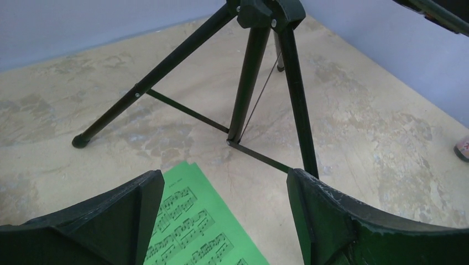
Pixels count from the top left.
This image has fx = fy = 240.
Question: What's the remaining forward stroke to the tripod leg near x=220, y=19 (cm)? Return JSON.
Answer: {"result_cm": 12.5}

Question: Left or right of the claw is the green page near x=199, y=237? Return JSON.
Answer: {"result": "left"}

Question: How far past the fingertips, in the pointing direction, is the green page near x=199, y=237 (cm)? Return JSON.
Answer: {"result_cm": 2.7}

